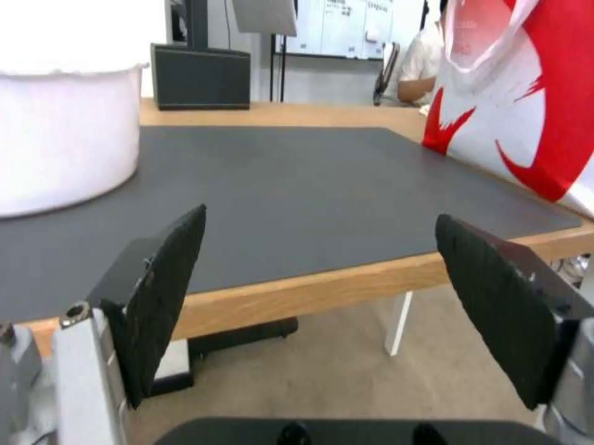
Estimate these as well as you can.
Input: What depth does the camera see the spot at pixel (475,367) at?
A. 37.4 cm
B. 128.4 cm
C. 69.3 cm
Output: B.
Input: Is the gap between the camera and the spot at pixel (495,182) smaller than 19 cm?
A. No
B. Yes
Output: A.
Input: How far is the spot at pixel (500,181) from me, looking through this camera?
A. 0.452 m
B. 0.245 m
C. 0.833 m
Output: A.
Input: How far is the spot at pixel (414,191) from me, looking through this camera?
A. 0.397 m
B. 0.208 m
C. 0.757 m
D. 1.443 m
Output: A.
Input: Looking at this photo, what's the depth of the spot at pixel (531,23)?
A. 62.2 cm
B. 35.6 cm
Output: B.
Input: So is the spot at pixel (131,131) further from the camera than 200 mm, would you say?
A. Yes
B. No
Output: A.
